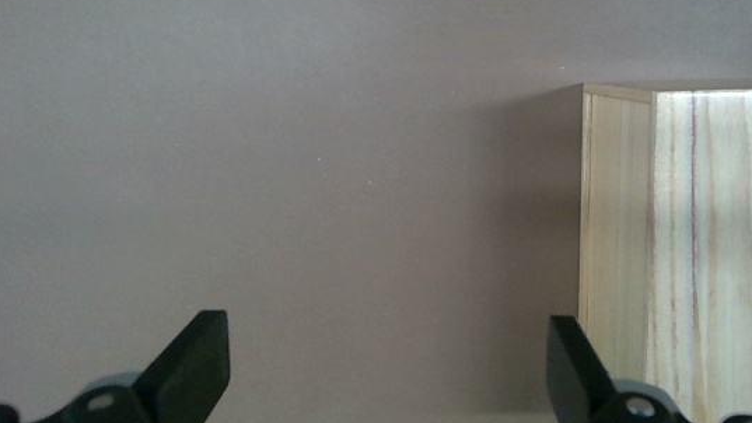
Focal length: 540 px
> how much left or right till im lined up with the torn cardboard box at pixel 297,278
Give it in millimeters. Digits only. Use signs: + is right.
not visible
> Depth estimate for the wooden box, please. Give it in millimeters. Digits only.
430
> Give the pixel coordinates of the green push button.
not in the image
